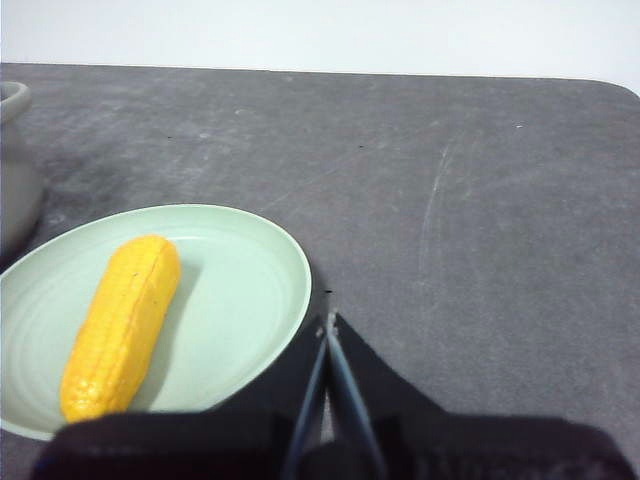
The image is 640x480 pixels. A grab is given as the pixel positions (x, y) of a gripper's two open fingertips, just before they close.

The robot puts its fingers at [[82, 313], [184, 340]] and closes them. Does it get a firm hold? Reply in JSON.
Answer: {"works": true}

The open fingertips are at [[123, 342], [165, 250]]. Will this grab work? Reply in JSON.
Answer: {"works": false, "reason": "finger_hits_object"}

